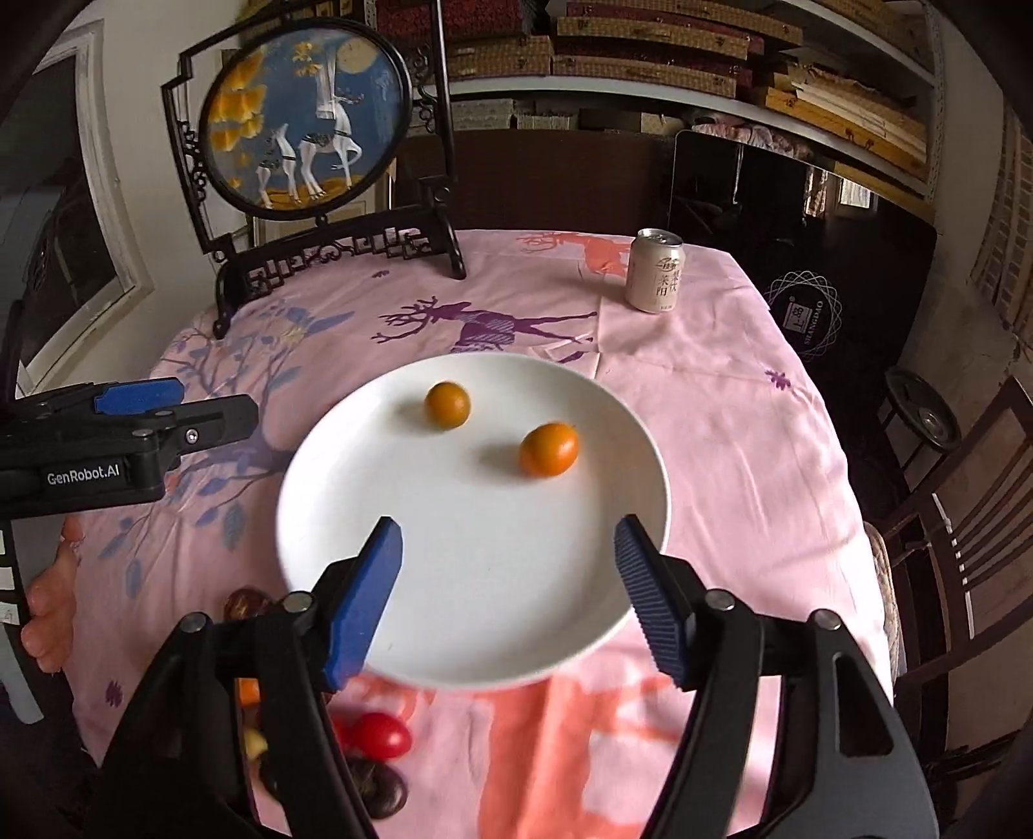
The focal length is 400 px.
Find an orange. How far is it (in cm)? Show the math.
Location: (550, 446)
Edge pixels: (519, 449), (578, 449)
Size in pixels = 578 - 519 = 59 px
Actual size ~ 4.0 cm
Distance from the camera = focal length * actual size / size in pixels = 400 * 4.0 / 59 = 27.1 cm
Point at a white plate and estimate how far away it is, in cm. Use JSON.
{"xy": [507, 586], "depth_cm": 22.0}
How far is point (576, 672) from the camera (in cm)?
18.5
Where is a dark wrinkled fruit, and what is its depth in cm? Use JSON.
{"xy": [245, 604], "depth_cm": 19.4}
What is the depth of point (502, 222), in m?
1.101
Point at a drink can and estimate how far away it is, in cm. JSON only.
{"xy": [658, 257], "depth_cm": 38.4}
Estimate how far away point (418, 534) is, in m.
0.247
